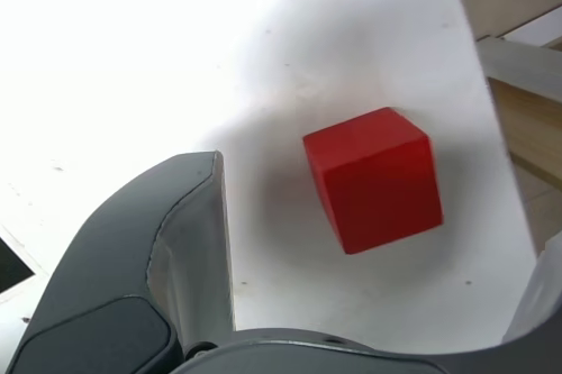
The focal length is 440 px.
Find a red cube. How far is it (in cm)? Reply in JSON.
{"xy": [372, 162], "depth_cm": 16.2}
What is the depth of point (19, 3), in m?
0.170
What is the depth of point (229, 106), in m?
0.190
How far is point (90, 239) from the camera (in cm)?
9.0
